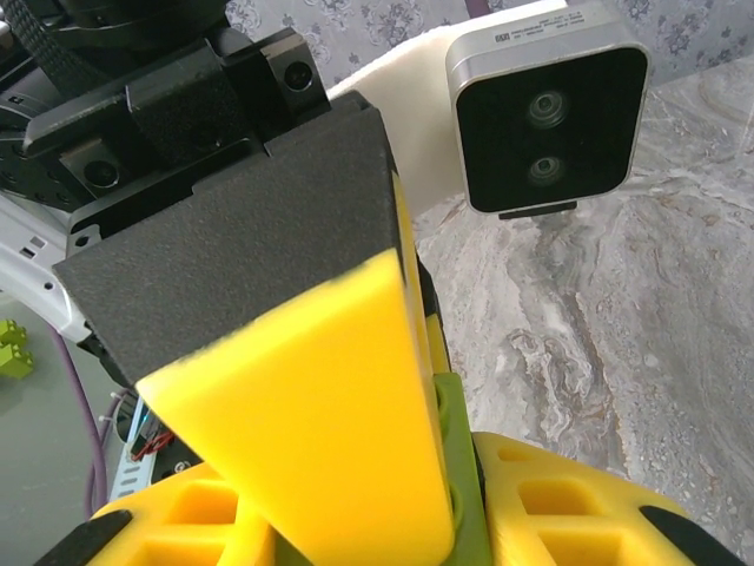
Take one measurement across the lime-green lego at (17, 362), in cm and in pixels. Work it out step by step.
Actual span ≈ 4.0 cm
Endpoints: (17, 346), (17, 377)
Apparent span = 377 − 346 = 31 px
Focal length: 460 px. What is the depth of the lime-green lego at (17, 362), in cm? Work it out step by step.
Depth = focal length × actual span ÷ apparent span = 460 × 4.0 ÷ 31 = 59.4 cm
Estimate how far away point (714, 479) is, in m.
0.30
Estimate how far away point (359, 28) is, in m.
0.53
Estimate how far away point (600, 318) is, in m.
0.40
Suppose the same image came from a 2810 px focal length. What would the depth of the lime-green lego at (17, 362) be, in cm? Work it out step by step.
Depth = focal length × actual span ÷ apparent span = 2810 × 4.0 ÷ 31 = 362.6 cm
